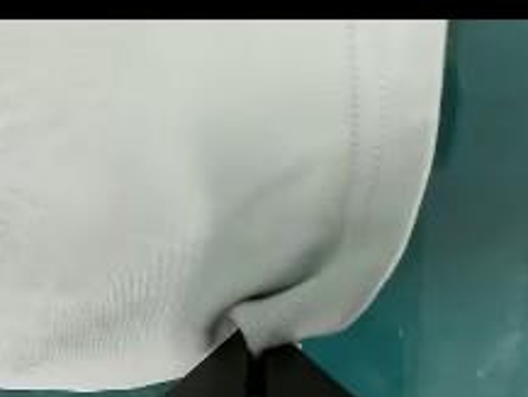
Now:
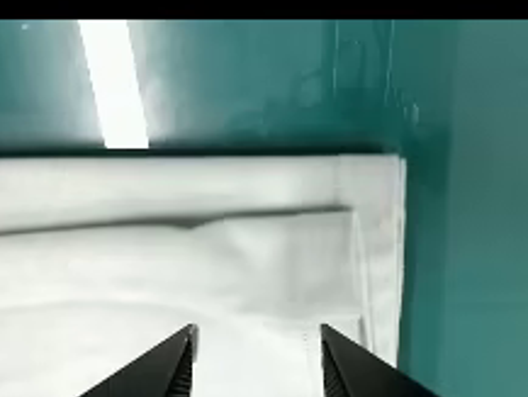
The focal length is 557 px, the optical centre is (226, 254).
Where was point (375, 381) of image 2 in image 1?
on the gripper
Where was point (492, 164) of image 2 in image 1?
out of view
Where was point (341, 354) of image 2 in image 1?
on the gripper
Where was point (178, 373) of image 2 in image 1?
on the gripper
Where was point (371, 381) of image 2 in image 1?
on the gripper
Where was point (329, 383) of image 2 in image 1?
on the gripper
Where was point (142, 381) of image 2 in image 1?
on the gripper
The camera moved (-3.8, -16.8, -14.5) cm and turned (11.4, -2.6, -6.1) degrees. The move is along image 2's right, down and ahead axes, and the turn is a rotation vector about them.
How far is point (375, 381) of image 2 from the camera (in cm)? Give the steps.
In image 1: it moves with the camera, so can't triangulate
Estimated depth: about 12.5 cm
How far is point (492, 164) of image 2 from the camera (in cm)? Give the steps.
In image 1: out of view, so can't triangulate
Estimated depth: about 21.3 cm
